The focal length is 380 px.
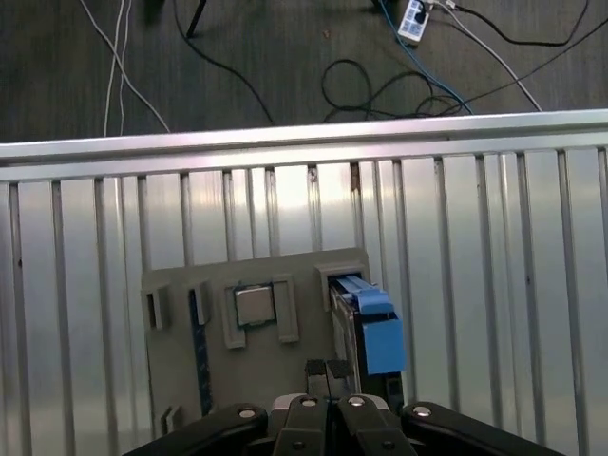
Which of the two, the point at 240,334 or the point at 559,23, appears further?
the point at 559,23

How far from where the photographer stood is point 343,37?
120.7 centimetres

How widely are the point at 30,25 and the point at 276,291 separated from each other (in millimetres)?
1402

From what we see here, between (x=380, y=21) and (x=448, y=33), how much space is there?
0.23 metres

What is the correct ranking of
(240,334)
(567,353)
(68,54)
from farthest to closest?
1. (68,54)
2. (567,353)
3. (240,334)

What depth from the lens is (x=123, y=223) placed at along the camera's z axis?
13.83 inches

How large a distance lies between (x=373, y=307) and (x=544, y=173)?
0.28 m

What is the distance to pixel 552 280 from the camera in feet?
1.17

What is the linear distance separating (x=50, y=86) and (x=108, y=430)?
1240mm

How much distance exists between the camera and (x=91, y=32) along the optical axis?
1.20 metres

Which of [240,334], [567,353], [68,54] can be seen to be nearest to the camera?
[240,334]

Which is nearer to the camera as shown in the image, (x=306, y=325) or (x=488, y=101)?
(x=306, y=325)

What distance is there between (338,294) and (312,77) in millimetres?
1090

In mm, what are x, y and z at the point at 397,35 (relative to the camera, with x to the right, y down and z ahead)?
(307, -630, 1198)

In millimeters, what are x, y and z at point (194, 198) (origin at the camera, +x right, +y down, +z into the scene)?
(-100, -32, 351)

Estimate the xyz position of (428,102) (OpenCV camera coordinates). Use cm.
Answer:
(41.0, -42.0, 121.0)

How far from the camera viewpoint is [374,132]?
356 millimetres

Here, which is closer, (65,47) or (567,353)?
(567,353)

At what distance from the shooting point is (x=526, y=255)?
36.1cm

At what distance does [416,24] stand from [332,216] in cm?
111.6

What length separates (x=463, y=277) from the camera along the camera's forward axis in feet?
1.17

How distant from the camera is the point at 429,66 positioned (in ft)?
3.99

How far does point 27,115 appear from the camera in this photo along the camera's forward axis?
1194 mm
